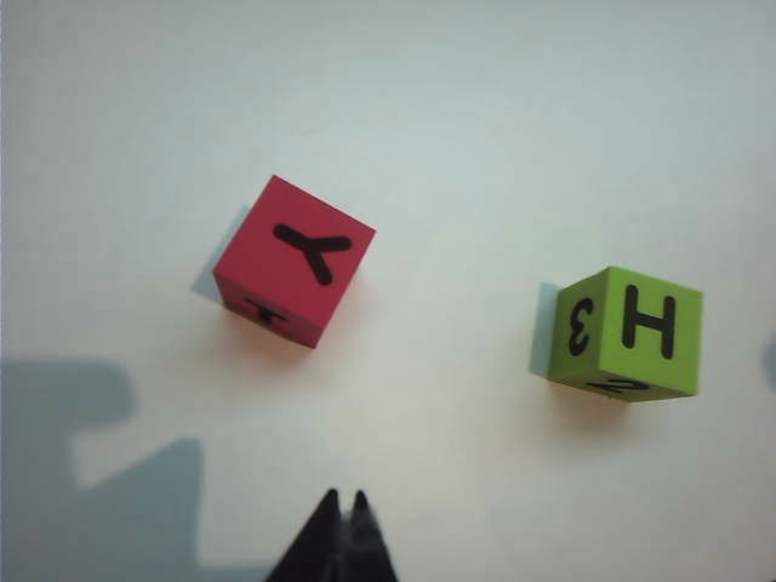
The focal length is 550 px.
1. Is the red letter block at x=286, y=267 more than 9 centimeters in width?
Nope.
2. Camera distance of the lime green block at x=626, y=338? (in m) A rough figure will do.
0.25 meters.
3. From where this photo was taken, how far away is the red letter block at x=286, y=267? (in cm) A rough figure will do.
22 centimeters.
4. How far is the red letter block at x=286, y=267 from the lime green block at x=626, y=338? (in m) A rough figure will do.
0.16 meters.
